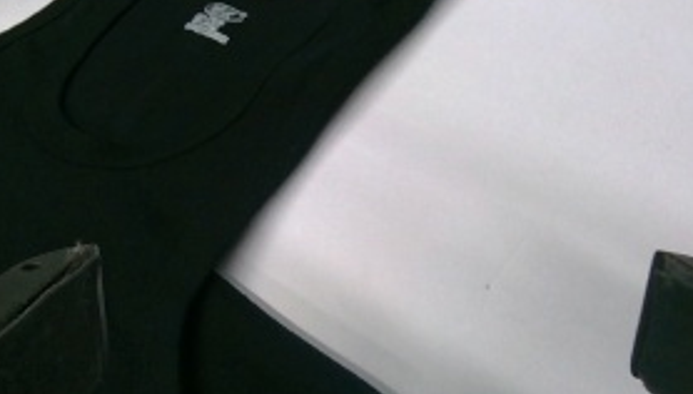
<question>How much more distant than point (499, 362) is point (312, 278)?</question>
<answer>2.7 centimetres</answer>
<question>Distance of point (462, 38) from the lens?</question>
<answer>24.1 centimetres</answer>
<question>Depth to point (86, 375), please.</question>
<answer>7.7 centimetres</answer>
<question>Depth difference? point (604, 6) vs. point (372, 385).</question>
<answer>6.5 centimetres</answer>
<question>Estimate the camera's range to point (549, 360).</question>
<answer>16.5 centimetres</answer>
